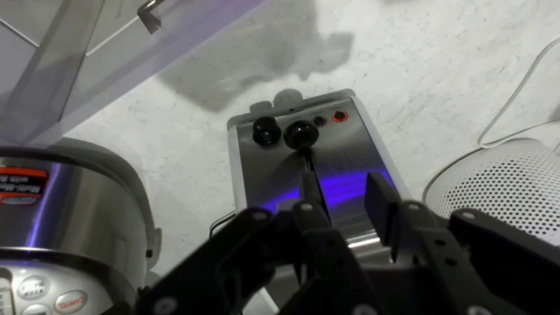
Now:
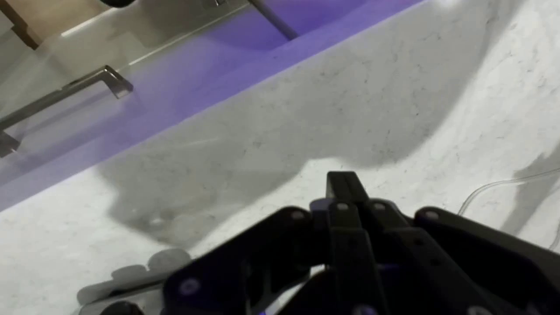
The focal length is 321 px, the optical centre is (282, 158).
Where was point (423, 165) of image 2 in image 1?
[505, 10]
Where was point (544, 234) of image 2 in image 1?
out of view
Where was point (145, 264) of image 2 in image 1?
[271, 101]
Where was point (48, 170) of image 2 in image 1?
[212, 21]
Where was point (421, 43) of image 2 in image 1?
out of view
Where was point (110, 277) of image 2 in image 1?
[248, 110]
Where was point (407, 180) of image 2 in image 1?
[488, 27]
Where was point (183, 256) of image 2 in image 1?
[297, 96]
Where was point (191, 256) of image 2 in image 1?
[303, 97]
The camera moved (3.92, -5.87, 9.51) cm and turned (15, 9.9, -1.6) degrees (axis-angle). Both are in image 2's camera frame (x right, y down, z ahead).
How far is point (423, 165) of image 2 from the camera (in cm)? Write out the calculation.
Same point in image 1: (505, 10)
Lens distortion: small
Without the rotation = (505, 10) rotated by (-15, -9.9, 1.6) degrees = (421, 116)
Shift in y = 116 − 165 = -49 px
Pixels from centre = 116 − 158 = -42 px
Depth = (focal length × move down − pixels from centre × move ahead) / shift = (321 × (-5.87) − (-42) × 9.51) / (-49) = (-1884.27 − (-399.42)) / (-49) = -1484.85 / (-49) = 30.3 cm
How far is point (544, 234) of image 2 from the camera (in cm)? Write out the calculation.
Same point in image 1: out of view, so can't triangulate
Depth by eye ≈ 47.0 cm
